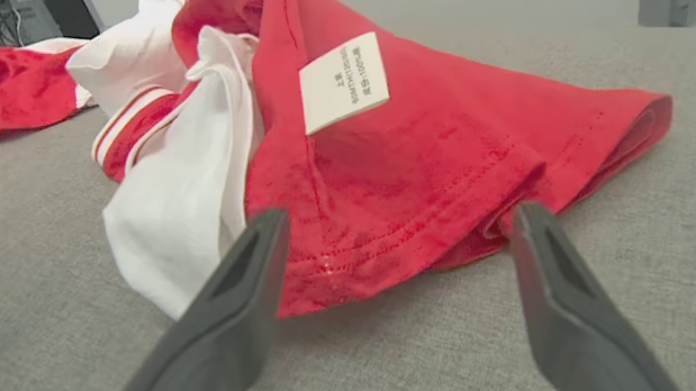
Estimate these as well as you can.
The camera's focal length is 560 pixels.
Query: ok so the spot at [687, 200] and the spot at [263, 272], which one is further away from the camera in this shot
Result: spot at [687, 200]
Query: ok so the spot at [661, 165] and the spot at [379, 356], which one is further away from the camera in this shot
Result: spot at [661, 165]
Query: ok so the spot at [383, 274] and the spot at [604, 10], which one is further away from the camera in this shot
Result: spot at [604, 10]
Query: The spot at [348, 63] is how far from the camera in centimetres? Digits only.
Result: 17.2
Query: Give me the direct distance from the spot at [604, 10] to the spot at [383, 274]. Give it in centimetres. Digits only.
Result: 54.5
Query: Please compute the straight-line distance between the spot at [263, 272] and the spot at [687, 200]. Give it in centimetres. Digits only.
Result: 18.5
